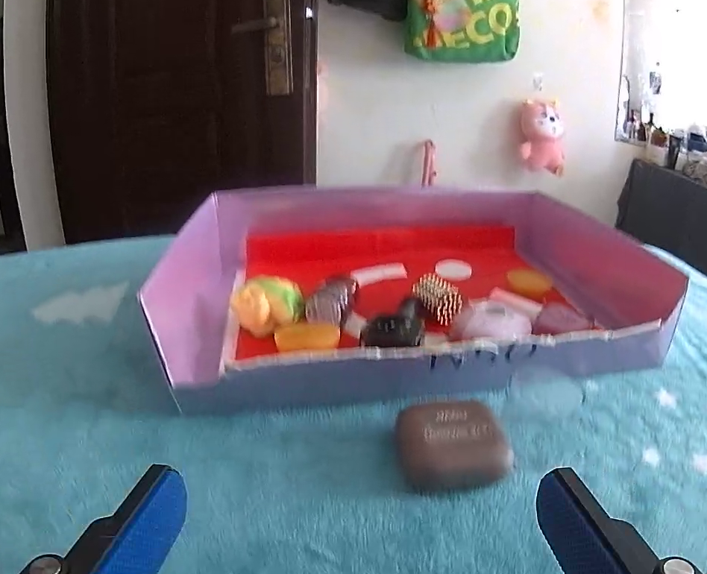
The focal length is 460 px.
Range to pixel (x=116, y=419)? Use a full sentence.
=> Pixel (x=116, y=419) lies at roughly 20.9 cm from the camera.
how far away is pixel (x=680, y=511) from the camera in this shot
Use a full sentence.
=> From the viewpoint of this photo, pixel (x=680, y=511) is 14.8 cm away.
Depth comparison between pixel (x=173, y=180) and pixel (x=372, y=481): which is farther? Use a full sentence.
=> Out of pixel (x=173, y=180) and pixel (x=372, y=481), the one further from the camera is pixel (x=173, y=180).
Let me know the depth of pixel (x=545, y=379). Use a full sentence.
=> The range from the camera to pixel (x=545, y=379) is 23.8 cm.
